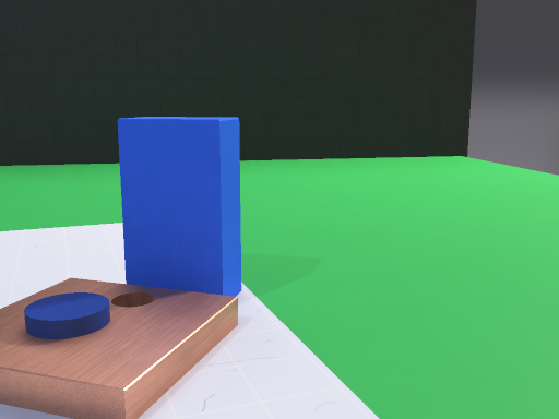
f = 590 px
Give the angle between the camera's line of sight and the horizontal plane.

11 degrees

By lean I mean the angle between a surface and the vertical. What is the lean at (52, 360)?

90 degrees

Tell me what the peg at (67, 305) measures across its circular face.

35 mm

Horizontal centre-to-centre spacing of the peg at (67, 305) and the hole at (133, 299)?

37 mm

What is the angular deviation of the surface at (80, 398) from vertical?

0 degrees

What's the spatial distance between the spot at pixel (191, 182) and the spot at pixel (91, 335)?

95 mm

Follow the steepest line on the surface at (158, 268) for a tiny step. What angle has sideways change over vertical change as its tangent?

0 degrees

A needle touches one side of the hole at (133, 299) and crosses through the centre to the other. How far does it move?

21 mm

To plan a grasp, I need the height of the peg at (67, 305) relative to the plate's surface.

8 mm

